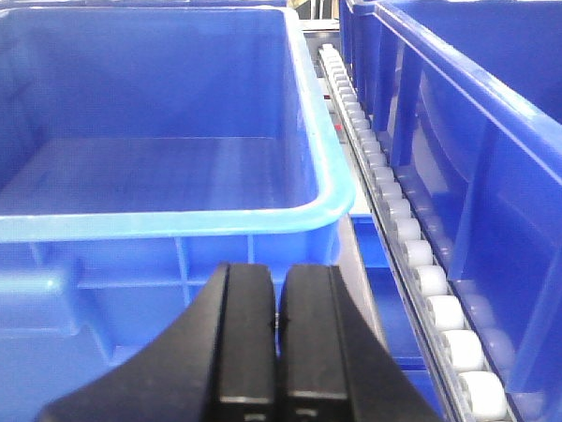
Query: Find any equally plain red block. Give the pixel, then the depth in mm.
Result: not in view
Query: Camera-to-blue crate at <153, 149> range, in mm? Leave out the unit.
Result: 548
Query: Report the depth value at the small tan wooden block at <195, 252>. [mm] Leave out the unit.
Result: small tan wooden block not found
